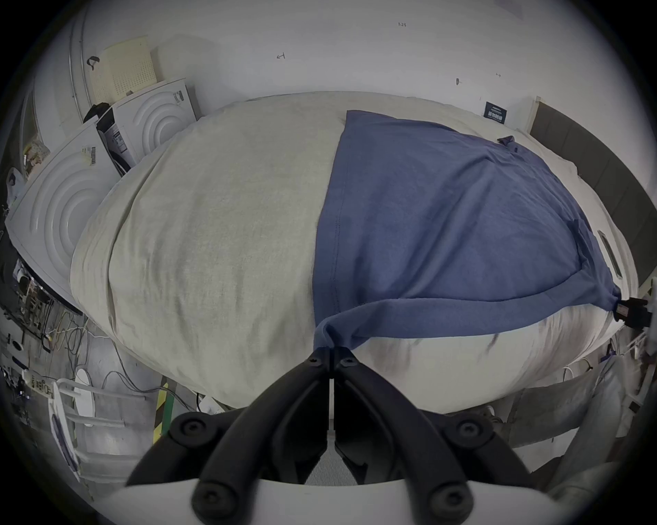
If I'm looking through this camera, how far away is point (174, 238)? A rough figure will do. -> About 19cm from the camera.
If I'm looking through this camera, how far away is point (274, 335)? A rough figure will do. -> About 14cm from the camera.
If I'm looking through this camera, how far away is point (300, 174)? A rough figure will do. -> About 24cm from the camera.
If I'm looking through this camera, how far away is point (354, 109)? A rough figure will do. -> About 43cm from the camera.
